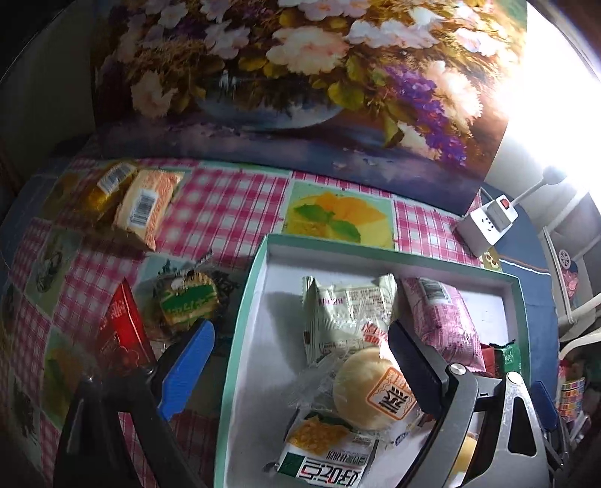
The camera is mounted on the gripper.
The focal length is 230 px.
How far from the camera would you say the surface at (314, 304) is in centimeters? Digits only.
16.8
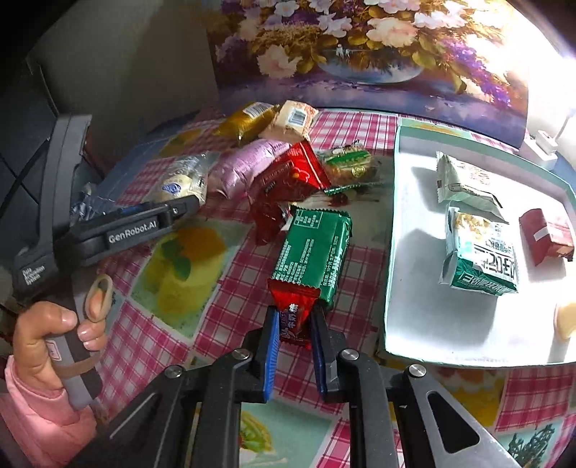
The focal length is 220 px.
How far from the camera would you say the surface at (134, 287) is in centimeters? Digits only.
20.8
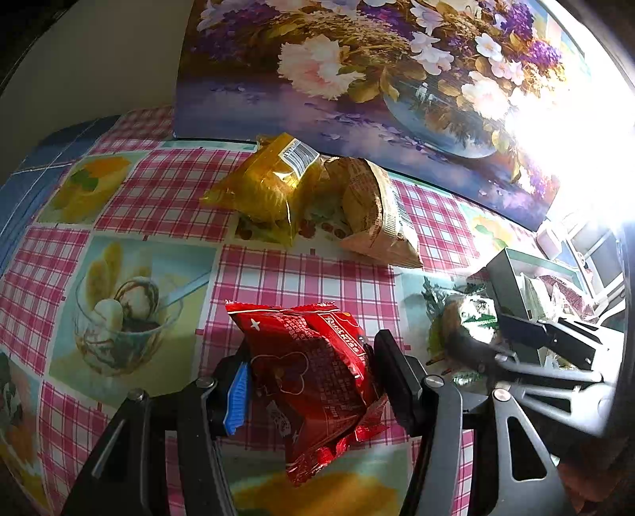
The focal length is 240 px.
How far from the camera would you say the surface at (375, 141) is in centimeters? Digits only.
23.8
